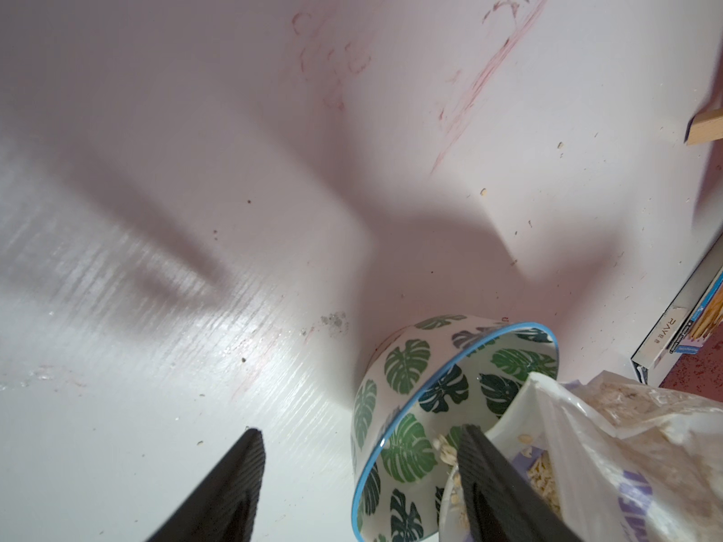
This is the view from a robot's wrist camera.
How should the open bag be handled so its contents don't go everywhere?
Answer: Grip it firmly without squeezing too hard and tilt it slowly, keeping its open end over the bowl.
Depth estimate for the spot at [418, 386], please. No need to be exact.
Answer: The spot at [418, 386] sits about 11cm away.
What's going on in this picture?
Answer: Seen from above, two dark gripper fingers are next to a white bowl with green leaves and a plastic bag of small tan pieces tipped over it, on a marked white surface with books at the right edge.
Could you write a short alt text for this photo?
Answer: A gripper near a leaf-patterned bowl with a blue rim and an open plastic bag on a scuffed white table.
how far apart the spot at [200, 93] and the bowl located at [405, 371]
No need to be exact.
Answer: Estimated: 11cm.
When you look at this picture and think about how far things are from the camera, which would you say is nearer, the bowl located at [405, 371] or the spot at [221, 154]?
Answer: The spot at [221, 154] is the nearer one.
